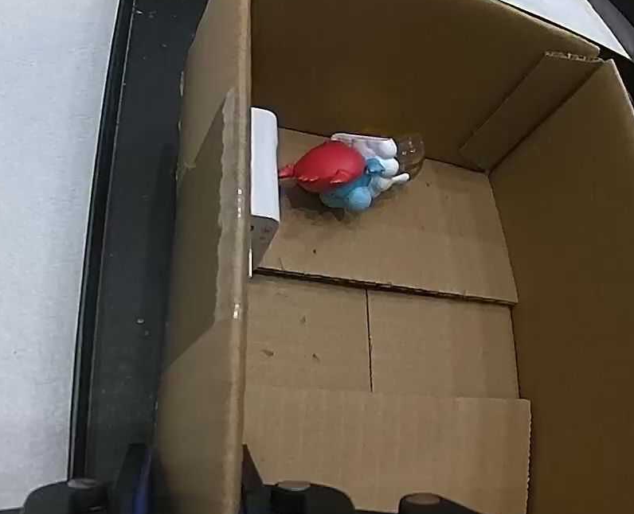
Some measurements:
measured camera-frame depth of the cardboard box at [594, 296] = 8 in
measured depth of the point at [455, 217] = 10 in
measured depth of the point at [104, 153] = 8 in
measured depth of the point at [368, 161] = 9 in
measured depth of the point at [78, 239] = 8 in
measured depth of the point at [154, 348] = 8 in
